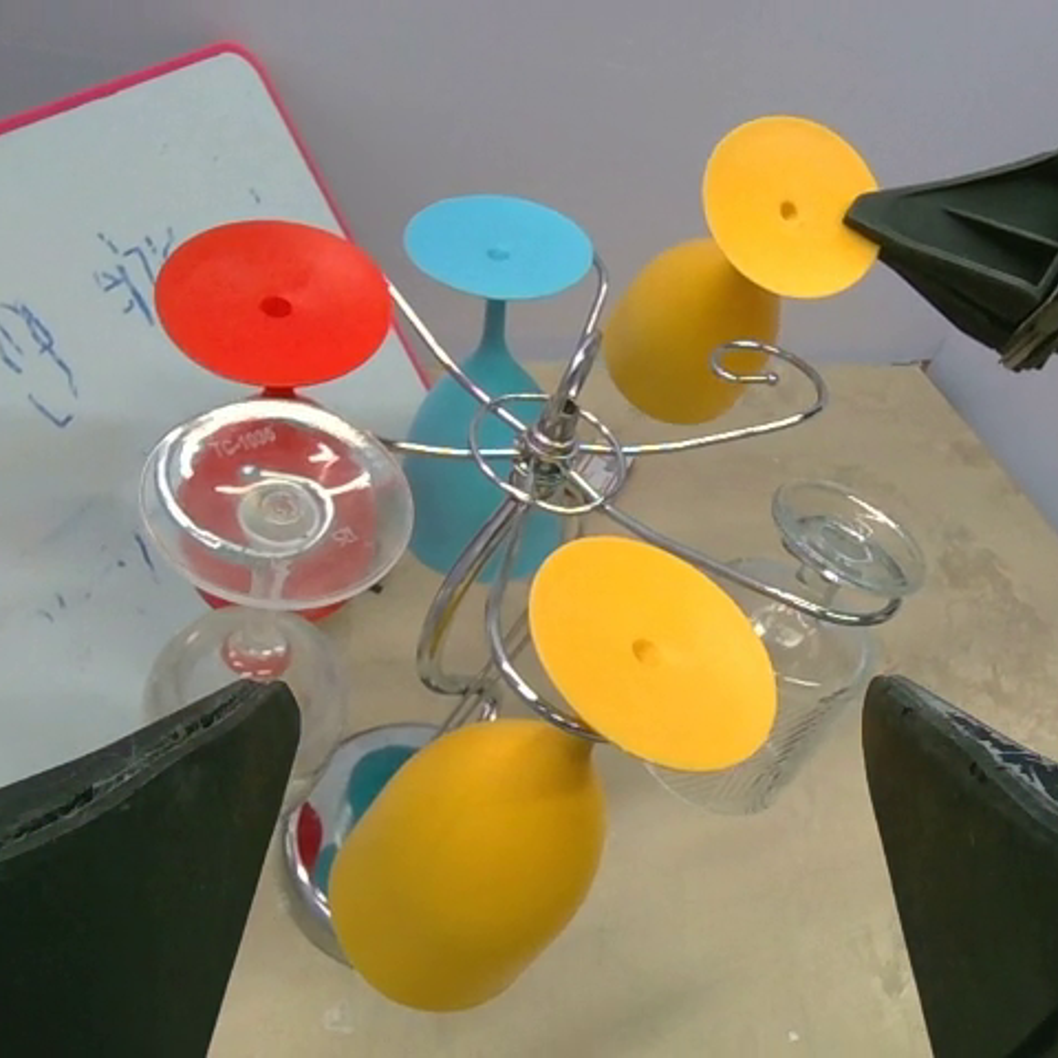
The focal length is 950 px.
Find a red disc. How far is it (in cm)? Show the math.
Position in the image: (270, 287)
Opposite edges: (157, 304), (389, 304)
Size in pixels = 389 - 157 = 232 px
True size ≈ 7.2 cm
Distance = focal length * true size / size in pixels = 950 * 7.2 / 232 = 29.5 cm
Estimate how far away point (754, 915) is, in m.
0.58
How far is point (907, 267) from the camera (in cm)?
37.0
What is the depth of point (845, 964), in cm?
57.9
